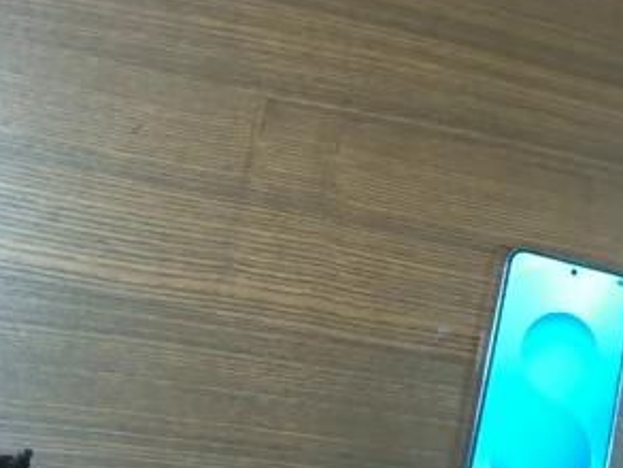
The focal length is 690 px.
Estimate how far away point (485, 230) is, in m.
0.341
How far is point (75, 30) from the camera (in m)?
0.308
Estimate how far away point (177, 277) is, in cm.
30.6
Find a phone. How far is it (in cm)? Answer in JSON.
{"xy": [566, 303], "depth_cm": 33.8}
